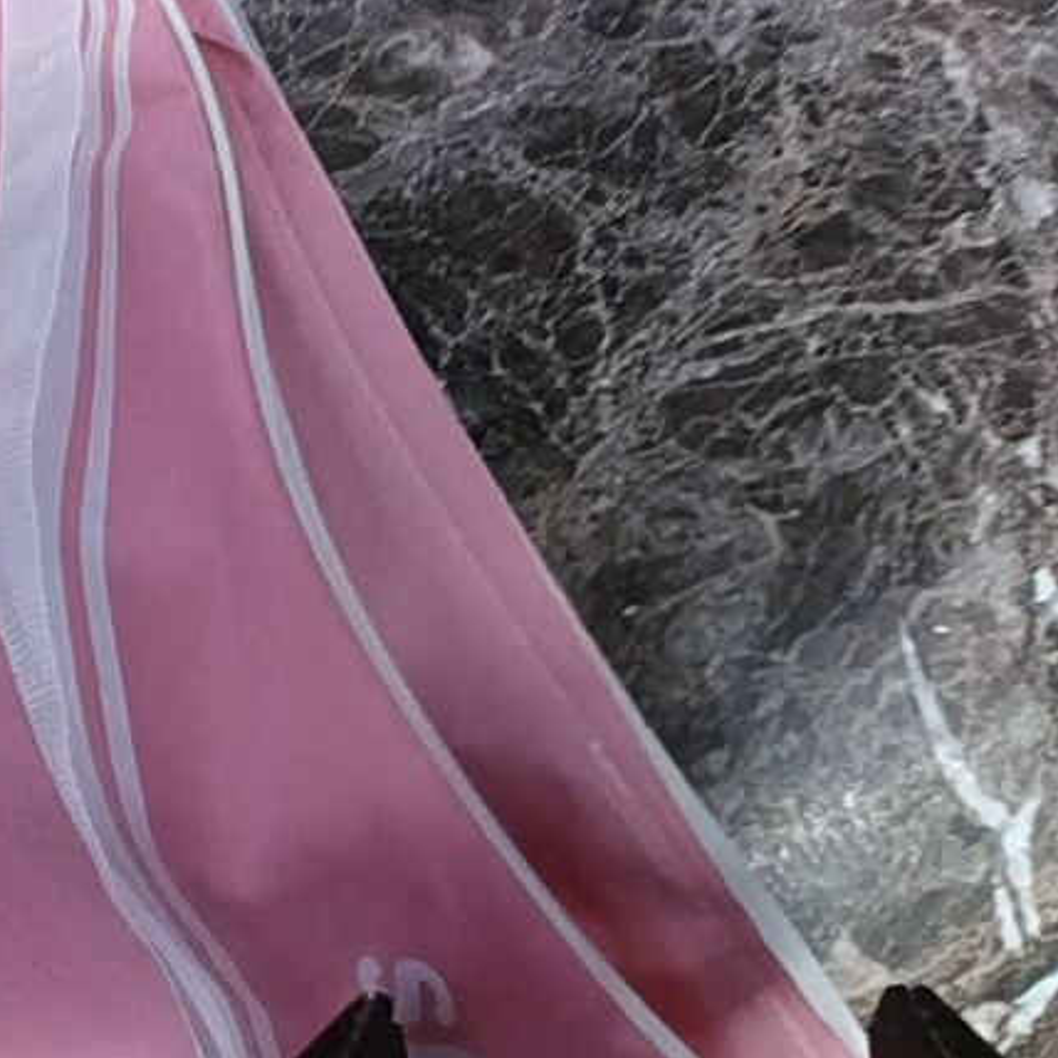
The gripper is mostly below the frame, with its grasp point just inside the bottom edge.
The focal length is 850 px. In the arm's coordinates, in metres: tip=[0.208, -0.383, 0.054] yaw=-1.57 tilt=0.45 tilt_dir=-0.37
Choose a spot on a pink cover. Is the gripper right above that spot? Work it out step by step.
Pink cover: pixel (241, 723)
Where the gripper would land: (609, 946)
Error right in the picture ≈ -0.053 m
Error up in the picture ≈ 0.035 m
Picture right, in the arm's axes = (cos(yaw), sin(yaw)) = (cos(-1.57), sin(-1.57)) = (0.001, -1.000)
Picture up, in the arm's axes = (-sin(yaw), cos(yaw)) = (1.000, 0.001)
Move = error right * picture right + error up * picture up = -0.053 * (0.001, -1.000) + 0.035 * (1.000, 0.001) = (0.035, 0.053) m
Goal = tip + move = (0.208, -0.383) + (0.035, 0.053) = (0.243, -0.330) m
Distance to move = sqrt(0.035^2 + 0.053^2) = 0.064 m
Lined up (within 0.02 m)? 0.064 >= 0.02, so no
